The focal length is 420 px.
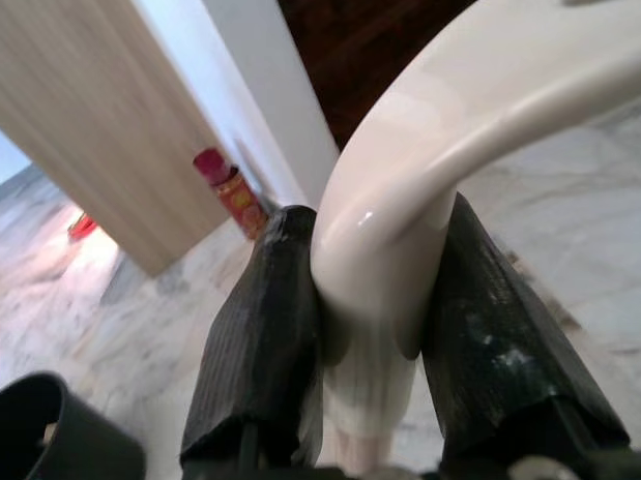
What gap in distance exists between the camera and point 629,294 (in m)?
0.79

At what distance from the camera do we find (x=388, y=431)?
10.8 cm

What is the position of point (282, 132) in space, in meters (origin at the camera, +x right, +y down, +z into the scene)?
(-0.086, -0.243, 0.943)

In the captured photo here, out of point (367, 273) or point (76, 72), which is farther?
point (76, 72)

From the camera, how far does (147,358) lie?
3.672 ft

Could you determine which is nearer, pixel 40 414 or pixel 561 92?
pixel 561 92

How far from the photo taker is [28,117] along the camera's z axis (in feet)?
3.27

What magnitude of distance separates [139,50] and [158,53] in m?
0.05

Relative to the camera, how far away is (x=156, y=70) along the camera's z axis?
1125mm

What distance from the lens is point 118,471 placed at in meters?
0.84

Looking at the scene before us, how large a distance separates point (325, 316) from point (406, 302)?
1.4 cm

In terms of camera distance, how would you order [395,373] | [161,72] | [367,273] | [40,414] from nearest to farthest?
[367,273]
[395,373]
[40,414]
[161,72]

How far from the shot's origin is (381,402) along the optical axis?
0.09 metres

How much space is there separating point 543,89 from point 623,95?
0.01 m

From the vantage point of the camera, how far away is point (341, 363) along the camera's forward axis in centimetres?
8.0

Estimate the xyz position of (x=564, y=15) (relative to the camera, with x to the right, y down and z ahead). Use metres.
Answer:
(0.044, -0.041, 0.074)

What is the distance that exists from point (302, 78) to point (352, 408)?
91.4 centimetres

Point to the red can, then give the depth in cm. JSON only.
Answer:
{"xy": [233, 188], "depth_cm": 116.8}
